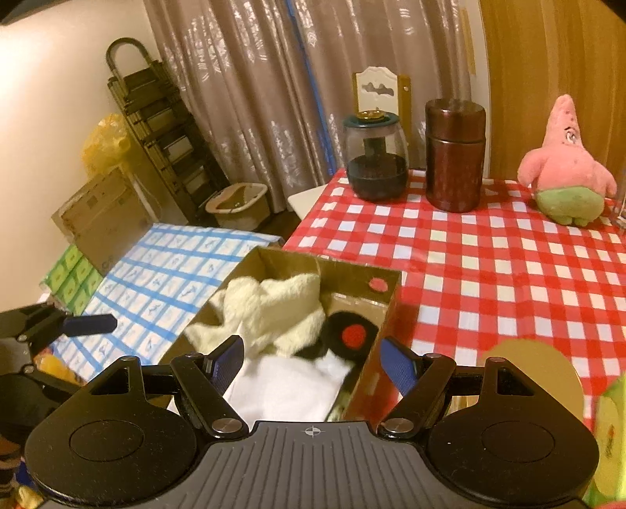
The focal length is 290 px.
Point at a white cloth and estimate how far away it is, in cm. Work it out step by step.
Pixel: (283, 315)
Opposite edges: (252, 277), (256, 355)
Size in the image = sqrt((256 - 252)**2 + (355 - 277)**2) = 78 px
Real size ~ 8.5 cm
Distance from the camera = focal length * real size / size in the image = 290 * 8.5 / 78 = 31.6 cm
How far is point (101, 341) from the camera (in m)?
0.861
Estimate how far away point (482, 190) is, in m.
0.518
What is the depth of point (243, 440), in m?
0.051
